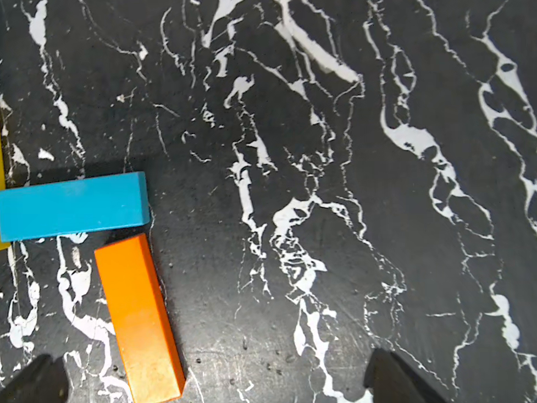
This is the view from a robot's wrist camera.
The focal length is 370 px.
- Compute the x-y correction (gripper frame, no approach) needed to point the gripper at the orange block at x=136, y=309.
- The alignment correction needed for the orange block at x=136, y=309 in the gripper's frame is 4.9 centimetres left and 7.9 centimetres down.
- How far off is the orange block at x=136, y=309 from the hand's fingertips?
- From the end effector fingertips to the orange block at x=136, y=309 it is 13.2 centimetres.
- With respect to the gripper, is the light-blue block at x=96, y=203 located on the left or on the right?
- The lateral correction needed for the light-blue block at x=96, y=203 is to the left.
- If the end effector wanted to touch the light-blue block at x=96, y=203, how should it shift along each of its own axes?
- In the end effector's own frame, reaching the light-blue block at x=96, y=203 takes a move of 7.3 centimetres left, 3.0 centimetres down and 12.1 centimetres forward.
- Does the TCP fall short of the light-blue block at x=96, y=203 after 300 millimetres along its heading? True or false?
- False
